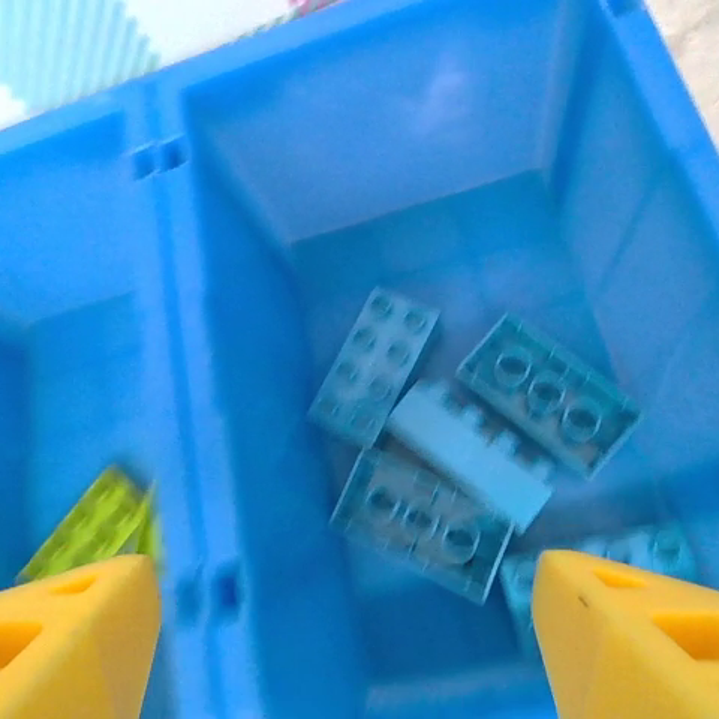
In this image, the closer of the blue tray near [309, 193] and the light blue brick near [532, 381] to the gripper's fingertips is the light blue brick.
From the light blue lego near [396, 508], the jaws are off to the left as seen in the photo.
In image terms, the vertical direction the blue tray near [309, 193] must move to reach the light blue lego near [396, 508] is down.
